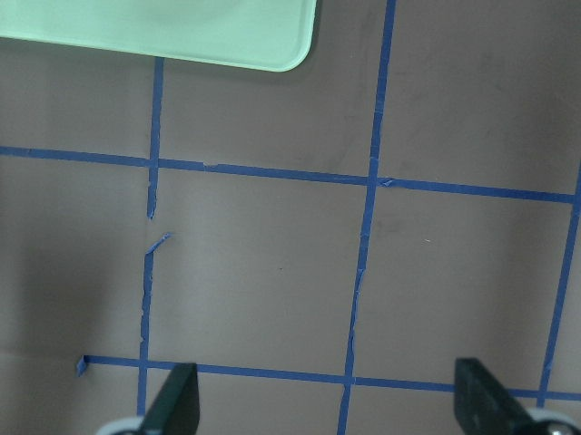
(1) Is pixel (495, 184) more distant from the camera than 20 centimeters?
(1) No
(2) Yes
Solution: 2
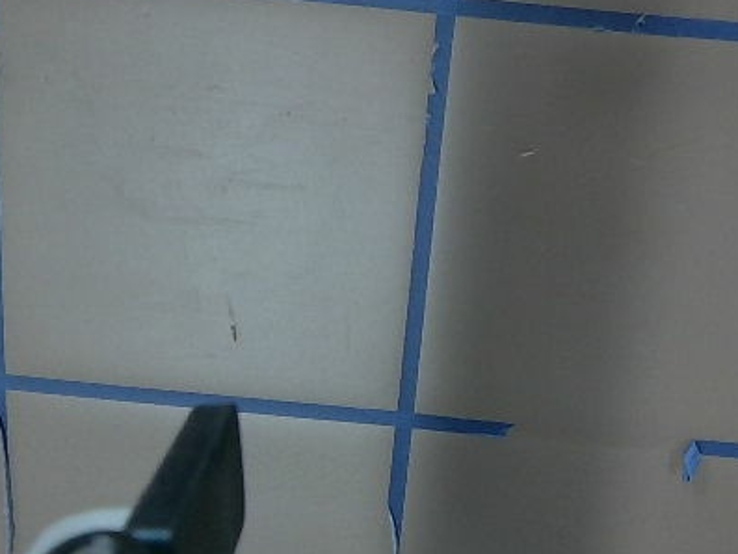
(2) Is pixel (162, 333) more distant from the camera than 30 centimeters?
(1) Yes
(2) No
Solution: 1
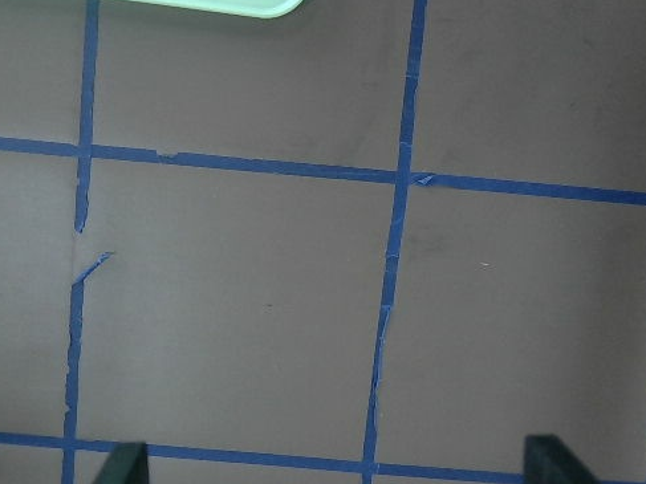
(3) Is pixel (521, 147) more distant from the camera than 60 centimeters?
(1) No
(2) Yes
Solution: 1
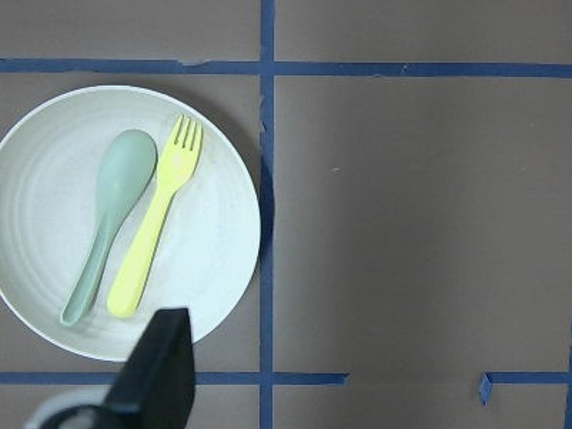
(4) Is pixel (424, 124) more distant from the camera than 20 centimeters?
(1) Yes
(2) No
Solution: 1
